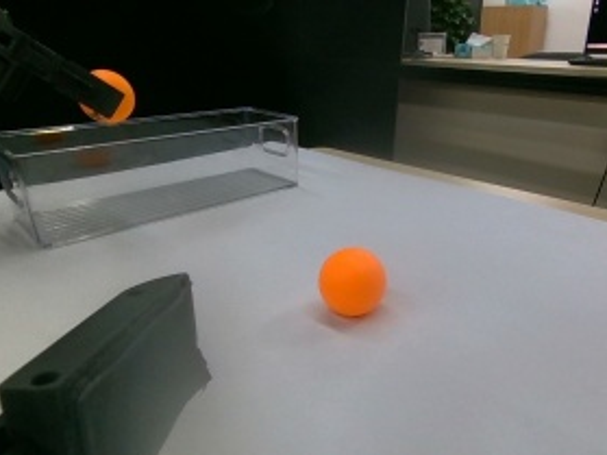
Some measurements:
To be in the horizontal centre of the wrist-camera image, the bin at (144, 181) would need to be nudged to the right.
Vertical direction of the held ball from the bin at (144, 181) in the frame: up
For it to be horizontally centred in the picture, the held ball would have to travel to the right.
